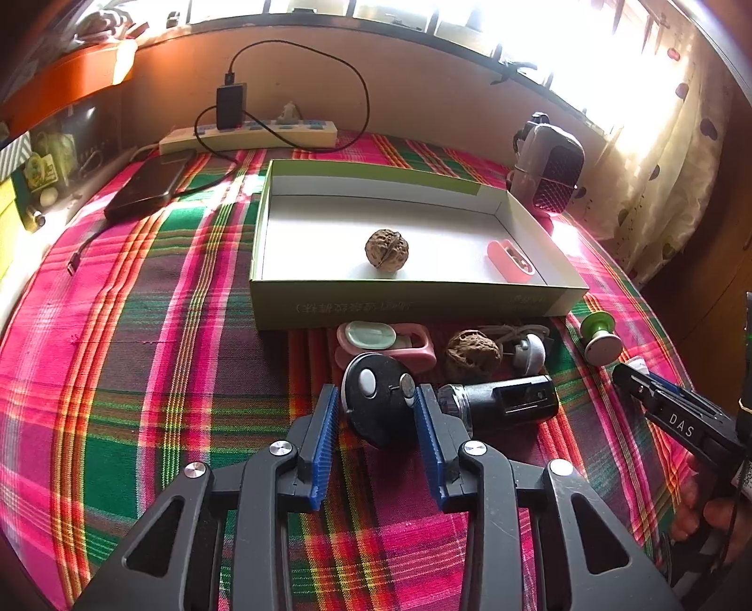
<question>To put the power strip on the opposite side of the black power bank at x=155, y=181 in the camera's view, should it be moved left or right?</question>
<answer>left</answer>
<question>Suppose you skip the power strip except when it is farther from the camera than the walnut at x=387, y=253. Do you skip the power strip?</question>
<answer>no</answer>
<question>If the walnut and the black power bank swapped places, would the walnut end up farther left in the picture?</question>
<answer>yes</answer>
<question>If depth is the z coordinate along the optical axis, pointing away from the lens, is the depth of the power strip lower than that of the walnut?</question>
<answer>no</answer>
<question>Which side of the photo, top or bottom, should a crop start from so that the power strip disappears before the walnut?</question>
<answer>top</answer>
